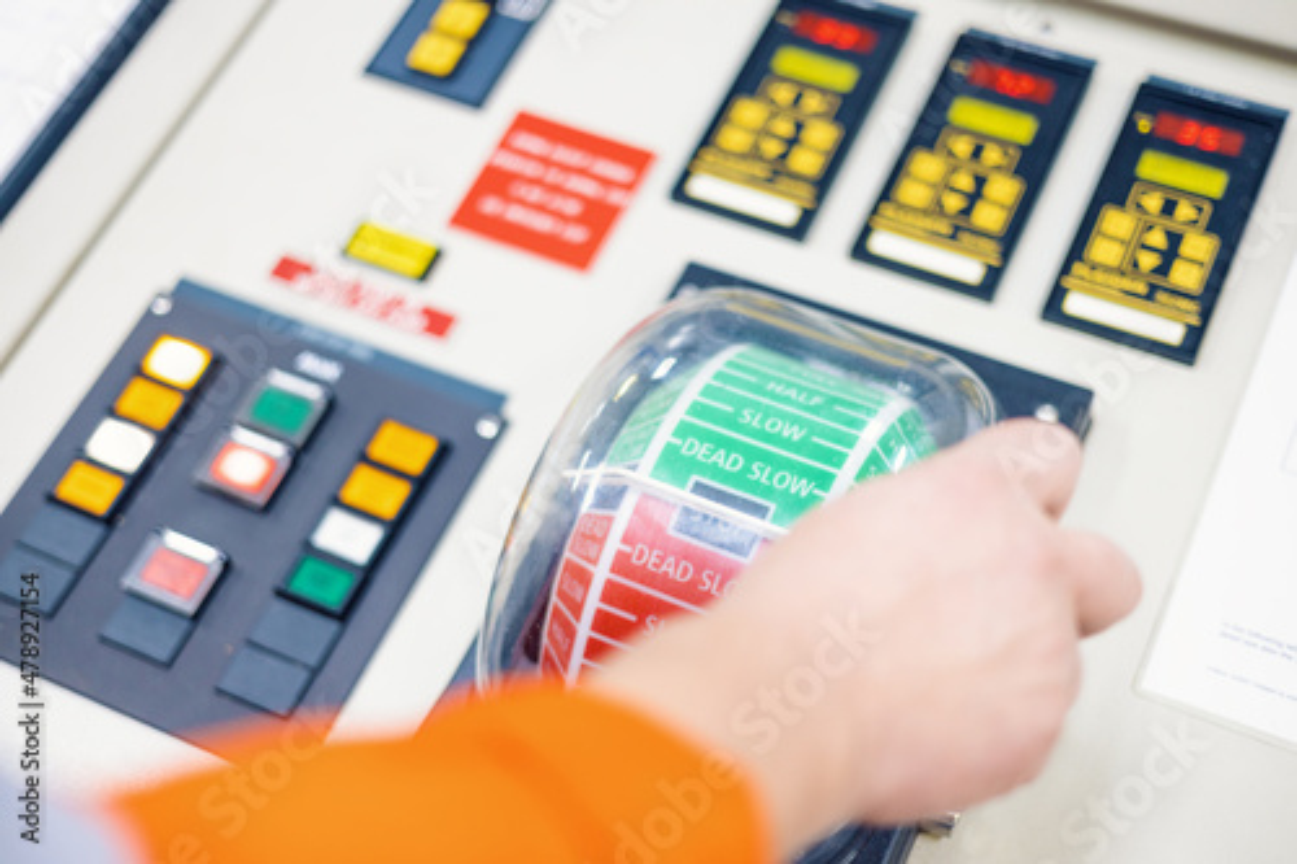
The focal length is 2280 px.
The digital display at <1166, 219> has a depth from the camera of 829 mm.
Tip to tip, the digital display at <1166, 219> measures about 97 mm.
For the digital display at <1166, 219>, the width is 56 mm.
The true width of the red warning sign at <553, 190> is 58 mm.
